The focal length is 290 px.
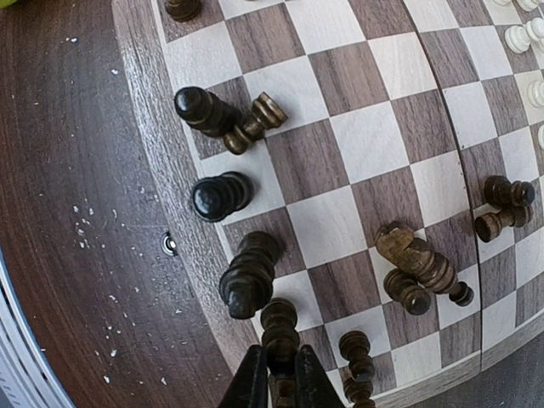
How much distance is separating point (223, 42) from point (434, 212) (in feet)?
0.42

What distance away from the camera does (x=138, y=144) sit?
0.15 meters

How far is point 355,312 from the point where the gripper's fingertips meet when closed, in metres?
0.05

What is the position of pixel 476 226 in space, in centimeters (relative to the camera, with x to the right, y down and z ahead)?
(10.1, 1.2, 12.1)

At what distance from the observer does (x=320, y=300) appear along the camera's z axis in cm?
13.0

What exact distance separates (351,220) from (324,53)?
7.6 cm

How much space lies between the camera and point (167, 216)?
128 millimetres

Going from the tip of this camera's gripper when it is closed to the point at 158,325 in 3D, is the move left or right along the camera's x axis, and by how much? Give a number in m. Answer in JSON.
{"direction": "left", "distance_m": 0.075}

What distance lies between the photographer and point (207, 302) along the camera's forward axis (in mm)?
132

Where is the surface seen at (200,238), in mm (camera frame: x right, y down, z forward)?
(-35, 17, 129)

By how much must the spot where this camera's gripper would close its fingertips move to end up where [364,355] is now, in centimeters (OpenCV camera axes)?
(3.9, 1.7, 2.5)

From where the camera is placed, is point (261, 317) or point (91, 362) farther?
point (91, 362)

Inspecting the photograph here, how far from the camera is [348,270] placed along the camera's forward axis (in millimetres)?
128

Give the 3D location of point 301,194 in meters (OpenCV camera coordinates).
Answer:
(0.011, -0.003, 0.125)

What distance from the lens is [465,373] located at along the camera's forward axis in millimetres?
133

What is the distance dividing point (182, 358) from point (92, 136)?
151mm

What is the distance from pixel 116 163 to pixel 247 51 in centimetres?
9.7

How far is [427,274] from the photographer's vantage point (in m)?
0.11

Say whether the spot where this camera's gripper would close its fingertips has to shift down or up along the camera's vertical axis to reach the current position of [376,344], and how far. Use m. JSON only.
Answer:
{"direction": "down", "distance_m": 0.020}

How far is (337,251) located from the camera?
127 mm

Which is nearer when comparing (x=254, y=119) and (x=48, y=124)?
(x=254, y=119)

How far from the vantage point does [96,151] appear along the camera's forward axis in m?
0.15

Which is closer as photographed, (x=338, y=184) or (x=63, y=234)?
(x=338, y=184)

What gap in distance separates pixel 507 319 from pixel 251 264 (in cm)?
16.6

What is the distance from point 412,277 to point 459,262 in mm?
33
